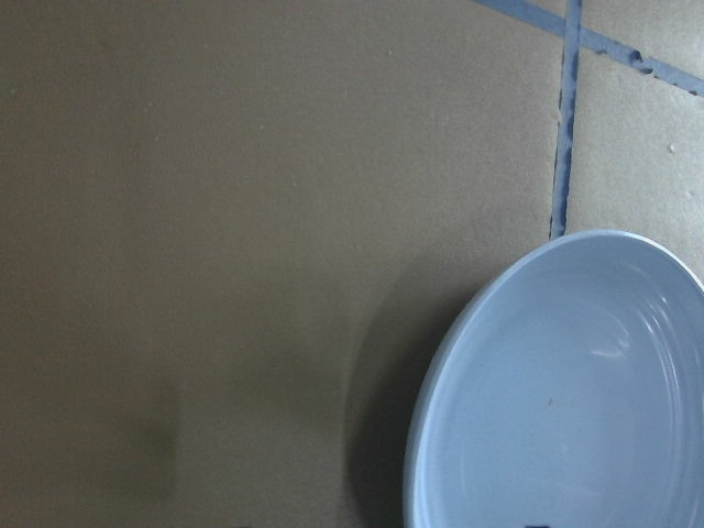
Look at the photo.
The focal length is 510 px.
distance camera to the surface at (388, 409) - 203 millimetres.
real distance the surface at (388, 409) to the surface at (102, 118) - 146 millimetres.
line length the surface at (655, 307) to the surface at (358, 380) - 160 millimetres.
